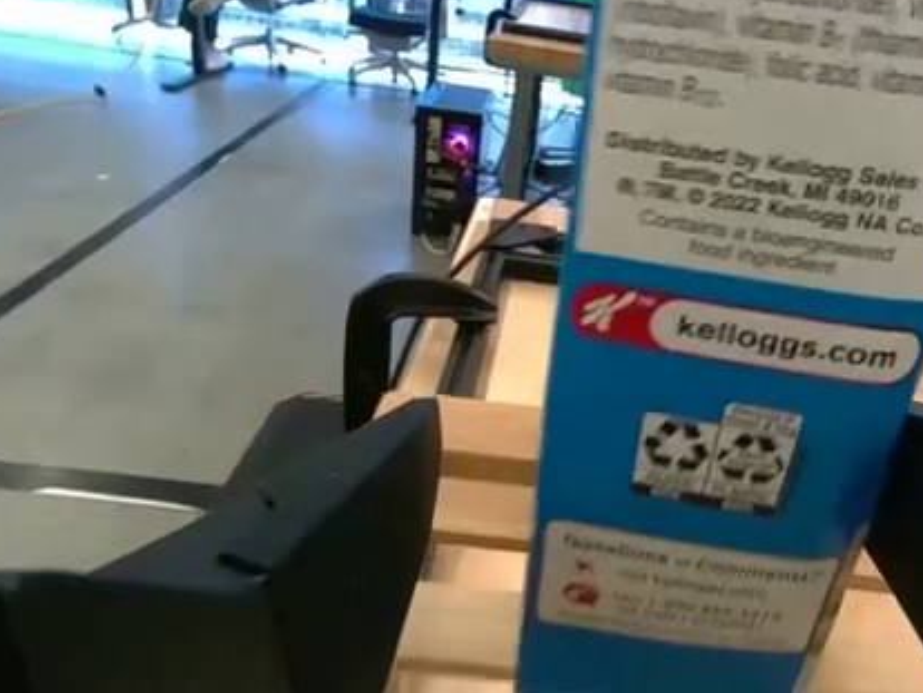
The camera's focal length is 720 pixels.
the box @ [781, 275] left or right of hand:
right
